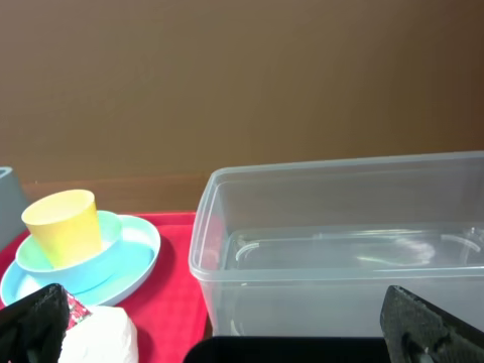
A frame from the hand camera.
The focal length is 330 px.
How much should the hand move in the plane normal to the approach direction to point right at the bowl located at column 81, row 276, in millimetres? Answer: Left by 150 mm, then down by 160 mm
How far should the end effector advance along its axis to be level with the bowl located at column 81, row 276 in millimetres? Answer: 193 mm
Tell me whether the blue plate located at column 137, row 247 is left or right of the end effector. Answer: Left
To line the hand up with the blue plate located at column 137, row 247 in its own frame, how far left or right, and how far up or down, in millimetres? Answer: Left by 112 mm, then down by 177 mm
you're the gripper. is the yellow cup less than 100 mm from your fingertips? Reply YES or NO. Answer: NO
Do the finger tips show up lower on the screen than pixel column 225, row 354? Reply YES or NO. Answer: NO
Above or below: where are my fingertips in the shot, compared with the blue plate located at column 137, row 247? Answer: Below
